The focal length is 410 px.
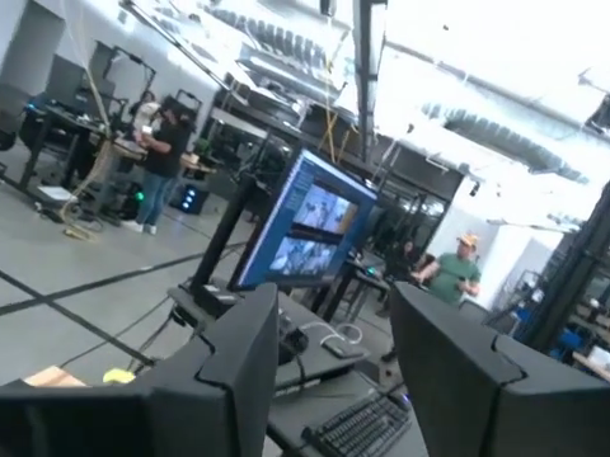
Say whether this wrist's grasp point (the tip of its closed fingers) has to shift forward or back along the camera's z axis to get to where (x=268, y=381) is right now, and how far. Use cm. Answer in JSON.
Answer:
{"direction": "back", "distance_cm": 2.0}

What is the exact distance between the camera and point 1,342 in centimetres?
213.0

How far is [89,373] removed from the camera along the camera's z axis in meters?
2.233

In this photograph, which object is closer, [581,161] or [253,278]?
[253,278]

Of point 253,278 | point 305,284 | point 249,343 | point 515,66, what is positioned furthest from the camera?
point 515,66

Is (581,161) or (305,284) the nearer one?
(305,284)

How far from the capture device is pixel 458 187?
16.230 ft

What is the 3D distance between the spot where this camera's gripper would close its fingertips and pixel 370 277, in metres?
3.506

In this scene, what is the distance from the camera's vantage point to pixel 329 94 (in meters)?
5.115

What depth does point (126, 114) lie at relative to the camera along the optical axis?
4501 millimetres

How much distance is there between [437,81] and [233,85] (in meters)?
2.531

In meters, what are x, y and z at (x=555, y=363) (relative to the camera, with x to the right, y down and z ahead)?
(0.039, 0.021, 0.064)

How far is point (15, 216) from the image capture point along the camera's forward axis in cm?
359.2

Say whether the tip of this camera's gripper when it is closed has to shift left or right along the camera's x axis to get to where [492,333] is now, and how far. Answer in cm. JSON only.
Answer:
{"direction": "right", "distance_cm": 2.6}

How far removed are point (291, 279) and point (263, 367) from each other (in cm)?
123.4

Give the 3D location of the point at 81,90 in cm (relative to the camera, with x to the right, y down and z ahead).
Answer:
(-230.8, -142.5, 420.2)

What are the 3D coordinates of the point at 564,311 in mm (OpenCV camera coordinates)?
(351, 113, 555)

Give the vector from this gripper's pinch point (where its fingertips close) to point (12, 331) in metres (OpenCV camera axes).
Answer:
(-1.640, 0.557, 2.129)

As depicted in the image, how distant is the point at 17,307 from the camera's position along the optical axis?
245.5cm

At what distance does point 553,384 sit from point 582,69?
4.107 meters

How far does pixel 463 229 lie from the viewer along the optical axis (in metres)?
4.888

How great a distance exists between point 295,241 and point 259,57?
4563 millimetres

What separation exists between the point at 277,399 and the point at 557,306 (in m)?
0.712

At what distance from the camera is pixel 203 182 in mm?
5444

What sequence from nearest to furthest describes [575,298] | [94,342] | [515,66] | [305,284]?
[575,298] → [305,284] → [94,342] → [515,66]

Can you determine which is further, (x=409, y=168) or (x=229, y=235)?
(x=409, y=168)

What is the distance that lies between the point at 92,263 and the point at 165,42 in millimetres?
3088
